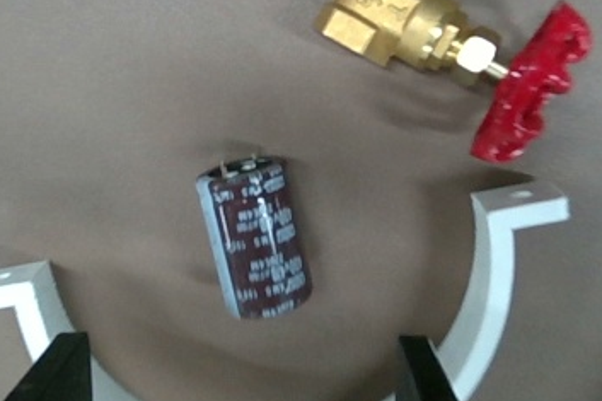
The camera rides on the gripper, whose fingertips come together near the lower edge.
planar gripper move to the electrolytic capacitor (centimeters): right by 0.2 and up by 2.6
the electrolytic capacitor offset from the jaw tips along pointing direction (centimeters): 4.4
